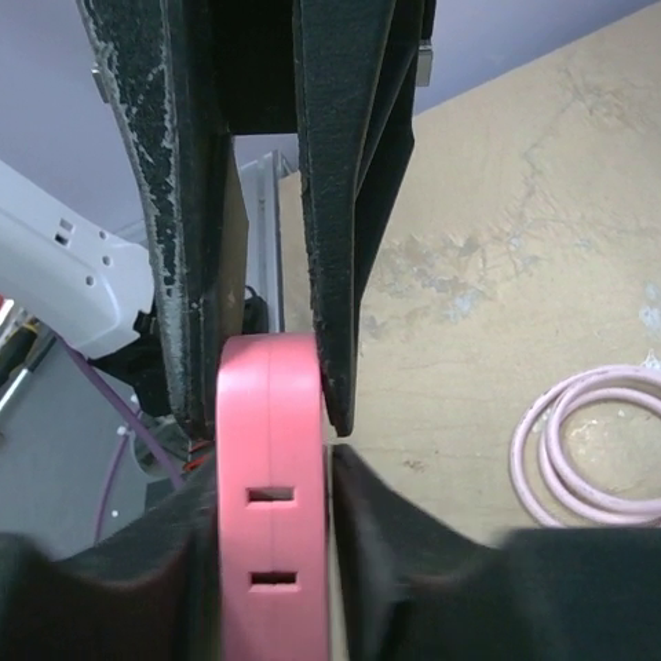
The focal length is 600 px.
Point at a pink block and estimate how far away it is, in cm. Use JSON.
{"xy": [270, 433], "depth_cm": 9.0}
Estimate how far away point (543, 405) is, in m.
0.37
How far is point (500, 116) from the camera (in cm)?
51.6
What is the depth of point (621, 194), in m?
0.42
